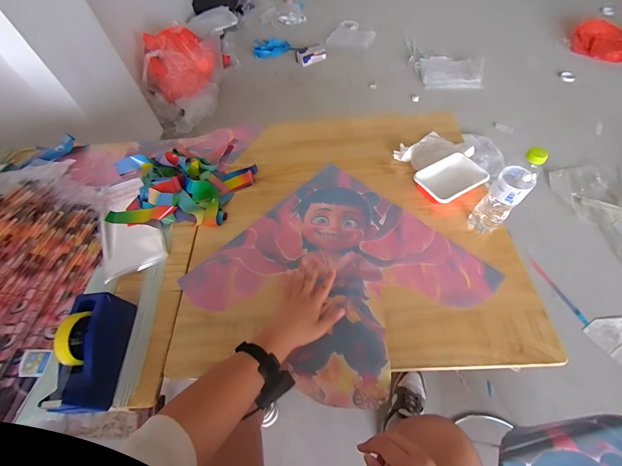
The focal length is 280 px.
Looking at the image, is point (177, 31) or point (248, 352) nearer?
point (248, 352)

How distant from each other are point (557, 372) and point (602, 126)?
1.50 m

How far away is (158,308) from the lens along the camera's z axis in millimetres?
687

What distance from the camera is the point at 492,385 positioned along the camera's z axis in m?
1.01

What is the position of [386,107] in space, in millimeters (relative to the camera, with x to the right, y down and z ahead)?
(512, -856, 1934)

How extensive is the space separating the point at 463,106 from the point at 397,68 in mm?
616

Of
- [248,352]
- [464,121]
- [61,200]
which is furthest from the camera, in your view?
[464,121]

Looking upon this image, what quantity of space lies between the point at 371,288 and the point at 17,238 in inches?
38.12

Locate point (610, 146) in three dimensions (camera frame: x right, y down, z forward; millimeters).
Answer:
(1617, -465, 1529)

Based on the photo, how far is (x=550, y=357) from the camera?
56.0cm

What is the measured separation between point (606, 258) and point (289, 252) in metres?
1.48

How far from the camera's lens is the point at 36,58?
57.73 inches

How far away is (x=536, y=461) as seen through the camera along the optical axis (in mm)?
552

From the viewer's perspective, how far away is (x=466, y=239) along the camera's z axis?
70.1 centimetres

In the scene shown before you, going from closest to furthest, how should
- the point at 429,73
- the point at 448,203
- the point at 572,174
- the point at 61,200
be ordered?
the point at 448,203, the point at 61,200, the point at 572,174, the point at 429,73

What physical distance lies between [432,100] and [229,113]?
145.7 centimetres

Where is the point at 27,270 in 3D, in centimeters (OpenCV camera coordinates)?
(-76.1, 10.2, 76.2)

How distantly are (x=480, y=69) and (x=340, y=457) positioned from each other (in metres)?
2.35

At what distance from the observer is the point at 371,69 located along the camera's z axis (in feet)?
7.12

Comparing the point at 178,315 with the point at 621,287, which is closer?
the point at 178,315

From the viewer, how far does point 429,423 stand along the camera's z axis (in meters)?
0.52

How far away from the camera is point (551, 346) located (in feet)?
1.88

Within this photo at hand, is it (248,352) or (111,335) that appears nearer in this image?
(248,352)
